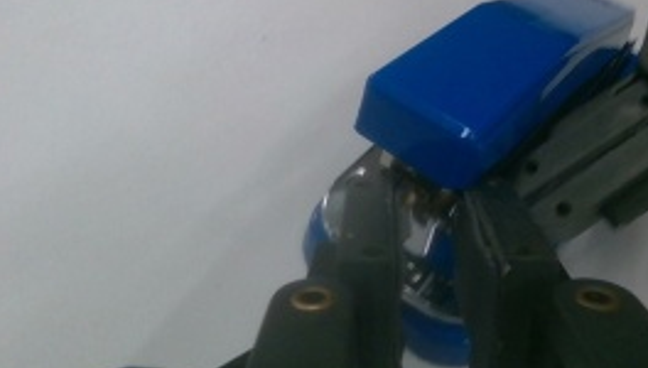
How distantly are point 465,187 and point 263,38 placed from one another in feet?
0.44

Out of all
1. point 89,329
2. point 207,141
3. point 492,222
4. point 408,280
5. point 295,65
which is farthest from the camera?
point 295,65

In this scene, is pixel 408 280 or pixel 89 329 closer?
pixel 408 280

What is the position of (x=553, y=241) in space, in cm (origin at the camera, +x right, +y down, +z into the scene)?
(4.2, 1.1, 9.4)

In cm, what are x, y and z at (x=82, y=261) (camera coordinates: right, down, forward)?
(-6.3, 2.0, 14.6)

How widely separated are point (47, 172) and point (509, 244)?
0.14m

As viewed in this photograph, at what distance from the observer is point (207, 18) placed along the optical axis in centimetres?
21.0

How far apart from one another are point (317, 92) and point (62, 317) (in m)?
0.10

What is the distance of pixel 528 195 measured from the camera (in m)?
0.09

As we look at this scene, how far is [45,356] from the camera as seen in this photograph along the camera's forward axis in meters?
0.13

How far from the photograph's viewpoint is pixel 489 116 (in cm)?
8.4

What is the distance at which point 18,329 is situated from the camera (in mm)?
135

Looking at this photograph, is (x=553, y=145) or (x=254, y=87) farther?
(x=254, y=87)

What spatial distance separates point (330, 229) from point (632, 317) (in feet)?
0.22

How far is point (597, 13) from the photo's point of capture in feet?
0.40

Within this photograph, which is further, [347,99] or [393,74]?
[347,99]

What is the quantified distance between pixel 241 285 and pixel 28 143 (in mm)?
85

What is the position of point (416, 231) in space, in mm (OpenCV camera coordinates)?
(17, 9, 98)

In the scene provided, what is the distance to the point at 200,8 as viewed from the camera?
214 mm

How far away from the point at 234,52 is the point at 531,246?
0.15 metres

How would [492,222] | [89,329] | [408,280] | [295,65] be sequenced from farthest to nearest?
[295,65], [89,329], [408,280], [492,222]

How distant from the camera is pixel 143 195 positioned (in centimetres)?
15.9

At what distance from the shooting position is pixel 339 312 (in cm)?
6.8
